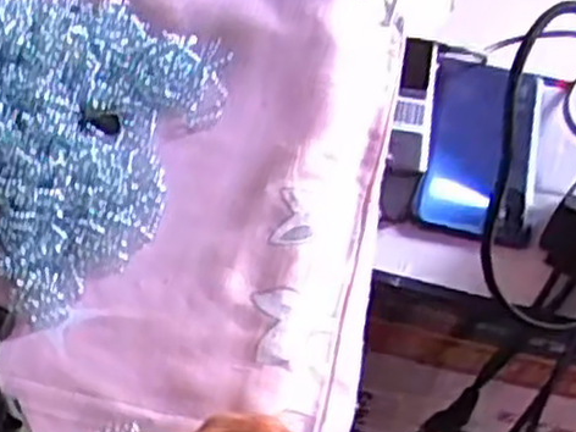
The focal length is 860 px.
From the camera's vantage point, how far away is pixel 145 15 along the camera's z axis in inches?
17.86

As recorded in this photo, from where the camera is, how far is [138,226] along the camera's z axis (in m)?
0.365

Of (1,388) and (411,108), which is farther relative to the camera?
(411,108)

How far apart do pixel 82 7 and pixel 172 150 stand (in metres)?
0.104

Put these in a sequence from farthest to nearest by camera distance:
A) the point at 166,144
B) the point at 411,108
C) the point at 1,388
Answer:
the point at 411,108
the point at 166,144
the point at 1,388

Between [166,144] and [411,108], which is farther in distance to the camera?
[411,108]

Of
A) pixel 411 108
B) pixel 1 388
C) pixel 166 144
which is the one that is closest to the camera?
pixel 1 388

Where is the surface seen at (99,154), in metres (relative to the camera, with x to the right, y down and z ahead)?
(-0.085, -0.028, 0.377)

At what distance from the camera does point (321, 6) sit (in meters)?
0.468

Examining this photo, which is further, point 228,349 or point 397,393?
point 397,393

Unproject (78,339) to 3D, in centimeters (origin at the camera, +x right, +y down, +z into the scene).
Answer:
(-8.4, 4.9, 33.1)

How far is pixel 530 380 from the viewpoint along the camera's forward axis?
0.600m

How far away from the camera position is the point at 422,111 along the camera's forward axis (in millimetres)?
610

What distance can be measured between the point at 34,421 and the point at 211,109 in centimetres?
18.3

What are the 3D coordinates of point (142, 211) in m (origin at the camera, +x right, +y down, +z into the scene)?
(-0.064, -0.002, 0.370)

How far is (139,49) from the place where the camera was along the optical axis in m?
0.423

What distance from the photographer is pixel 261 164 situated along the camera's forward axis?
401mm

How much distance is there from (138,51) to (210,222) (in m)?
0.102

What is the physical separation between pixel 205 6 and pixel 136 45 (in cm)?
5.6

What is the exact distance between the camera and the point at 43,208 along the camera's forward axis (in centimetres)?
35.4

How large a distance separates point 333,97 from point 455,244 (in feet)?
0.643

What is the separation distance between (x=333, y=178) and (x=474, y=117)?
0.922 ft

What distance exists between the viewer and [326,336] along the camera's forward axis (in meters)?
0.355
